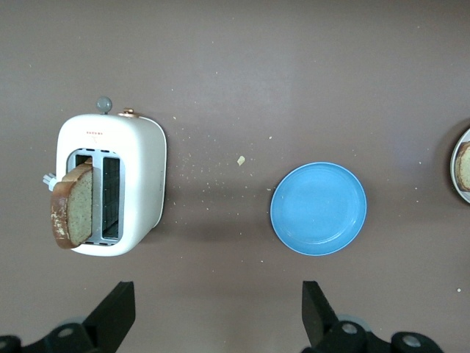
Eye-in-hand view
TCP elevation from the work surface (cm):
43
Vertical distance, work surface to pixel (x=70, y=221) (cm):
22
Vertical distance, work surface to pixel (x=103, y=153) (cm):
16
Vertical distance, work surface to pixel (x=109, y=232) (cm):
14
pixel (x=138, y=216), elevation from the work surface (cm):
15
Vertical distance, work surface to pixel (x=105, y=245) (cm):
16
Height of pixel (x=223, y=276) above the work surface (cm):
0
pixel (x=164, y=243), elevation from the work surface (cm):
0
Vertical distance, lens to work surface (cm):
58
